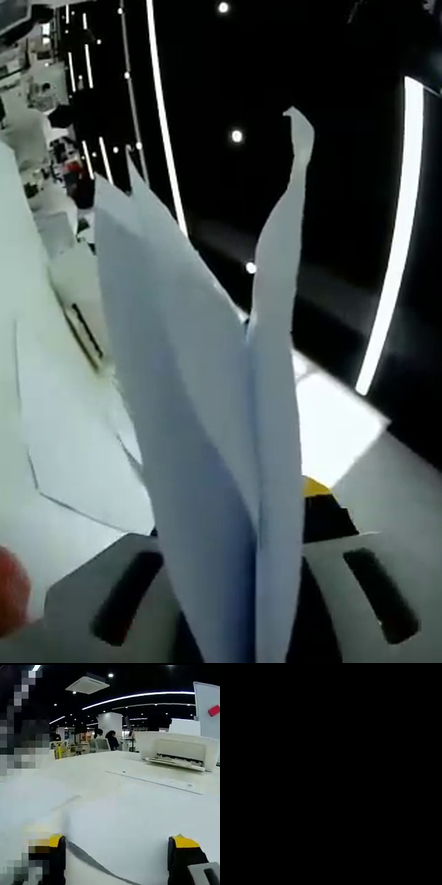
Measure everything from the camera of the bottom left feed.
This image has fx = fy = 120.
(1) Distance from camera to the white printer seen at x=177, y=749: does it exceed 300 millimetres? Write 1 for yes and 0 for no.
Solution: 1
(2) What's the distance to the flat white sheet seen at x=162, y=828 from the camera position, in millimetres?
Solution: 128
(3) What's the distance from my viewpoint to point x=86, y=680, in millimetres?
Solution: 2394
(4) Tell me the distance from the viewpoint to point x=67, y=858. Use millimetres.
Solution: 90
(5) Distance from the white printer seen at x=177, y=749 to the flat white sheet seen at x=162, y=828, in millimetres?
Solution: 490
